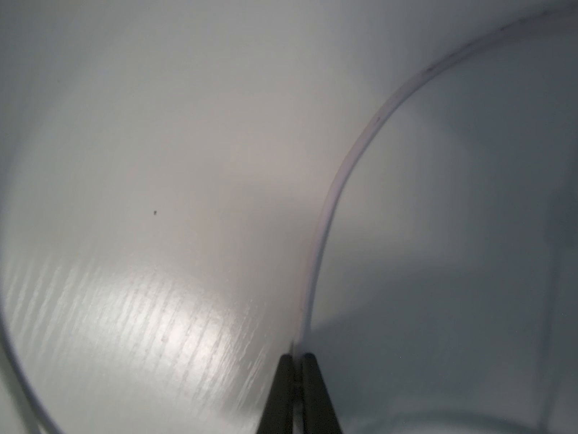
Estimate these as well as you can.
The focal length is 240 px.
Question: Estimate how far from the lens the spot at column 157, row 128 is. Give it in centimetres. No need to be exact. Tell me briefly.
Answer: 10 centimeters or so.

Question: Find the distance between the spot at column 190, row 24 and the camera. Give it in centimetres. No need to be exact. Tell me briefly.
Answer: Approximately 10 centimeters.

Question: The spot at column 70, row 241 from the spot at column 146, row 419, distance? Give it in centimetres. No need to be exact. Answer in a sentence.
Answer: I get 7 centimeters.

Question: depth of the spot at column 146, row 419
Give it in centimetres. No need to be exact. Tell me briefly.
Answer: Around 10 centimeters.

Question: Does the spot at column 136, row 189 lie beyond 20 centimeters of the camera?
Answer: no

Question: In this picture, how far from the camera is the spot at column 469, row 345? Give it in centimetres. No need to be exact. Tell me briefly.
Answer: Looks like 9 centimeters.

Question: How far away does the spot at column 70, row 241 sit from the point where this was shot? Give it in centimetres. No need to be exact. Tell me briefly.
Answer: Approximately 10 centimeters.

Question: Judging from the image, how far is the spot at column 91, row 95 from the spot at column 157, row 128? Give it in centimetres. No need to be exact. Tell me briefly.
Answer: Approximately 3 centimeters.

